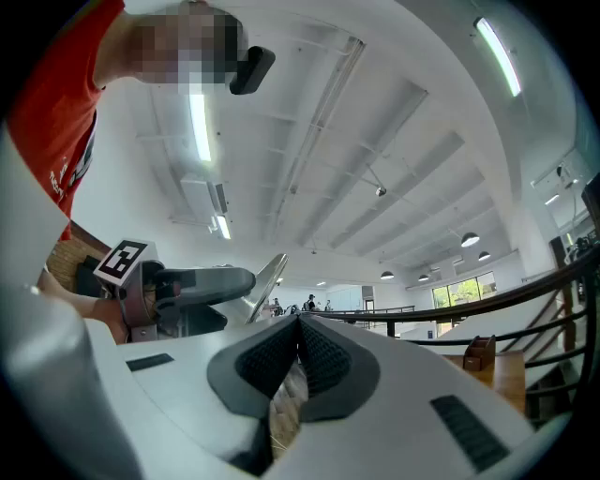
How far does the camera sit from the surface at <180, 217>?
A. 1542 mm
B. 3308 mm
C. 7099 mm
B
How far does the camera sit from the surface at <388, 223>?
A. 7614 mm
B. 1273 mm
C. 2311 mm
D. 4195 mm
D
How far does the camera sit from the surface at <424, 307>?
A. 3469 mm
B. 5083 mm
B
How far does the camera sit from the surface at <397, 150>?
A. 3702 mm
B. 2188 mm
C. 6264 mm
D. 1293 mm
B
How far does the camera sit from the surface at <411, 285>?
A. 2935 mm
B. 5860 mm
B
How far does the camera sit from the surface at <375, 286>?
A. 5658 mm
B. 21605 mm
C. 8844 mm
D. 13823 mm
A
